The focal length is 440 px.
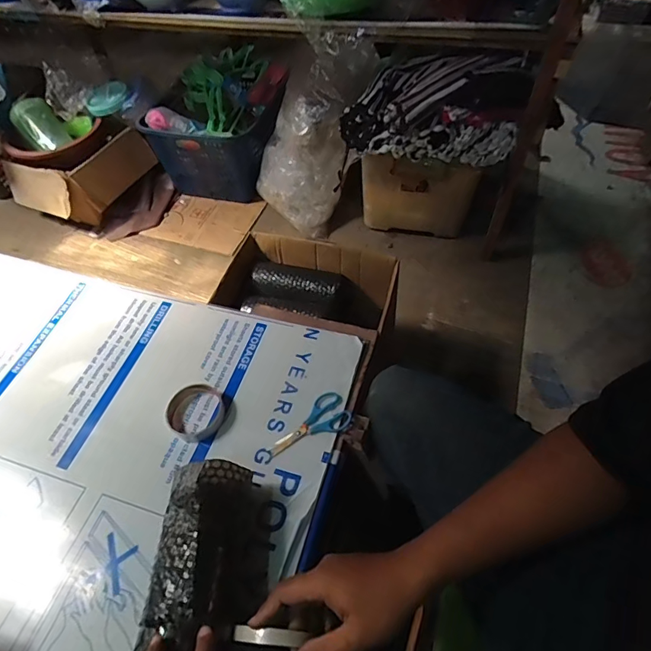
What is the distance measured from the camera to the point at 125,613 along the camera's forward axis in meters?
0.520

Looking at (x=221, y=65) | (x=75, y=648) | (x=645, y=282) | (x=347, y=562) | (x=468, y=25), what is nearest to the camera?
(x=347, y=562)

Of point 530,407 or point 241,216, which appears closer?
point 530,407

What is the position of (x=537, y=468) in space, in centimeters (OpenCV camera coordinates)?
(19.0, 12.8, 40.3)

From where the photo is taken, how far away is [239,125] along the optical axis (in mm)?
1513

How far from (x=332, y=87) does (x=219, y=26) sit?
1.088 feet

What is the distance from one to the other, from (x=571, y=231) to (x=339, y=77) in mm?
885

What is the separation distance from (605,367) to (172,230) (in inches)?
54.80

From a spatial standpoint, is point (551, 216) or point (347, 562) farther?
point (551, 216)

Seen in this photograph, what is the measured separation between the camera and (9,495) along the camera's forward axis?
61.0 cm

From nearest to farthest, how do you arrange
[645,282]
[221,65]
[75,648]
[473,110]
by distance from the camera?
[75,648]
[473,110]
[645,282]
[221,65]

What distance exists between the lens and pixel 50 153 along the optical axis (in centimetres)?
142.6

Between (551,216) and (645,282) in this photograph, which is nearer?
(645,282)

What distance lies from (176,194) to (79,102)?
416 millimetres

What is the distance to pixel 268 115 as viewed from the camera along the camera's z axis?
1.533m

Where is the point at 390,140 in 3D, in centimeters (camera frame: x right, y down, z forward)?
(16.7, -47.8, 112.1)

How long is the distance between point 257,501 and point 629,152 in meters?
1.838

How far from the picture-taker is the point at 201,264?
1.454 m

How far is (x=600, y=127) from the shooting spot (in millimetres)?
1734

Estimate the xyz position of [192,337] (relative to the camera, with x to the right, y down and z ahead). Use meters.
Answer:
(-0.218, 0.019, 0.723)

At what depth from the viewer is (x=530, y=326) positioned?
125.9 centimetres

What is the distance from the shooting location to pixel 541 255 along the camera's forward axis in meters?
1.374

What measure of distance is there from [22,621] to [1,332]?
0.453 m
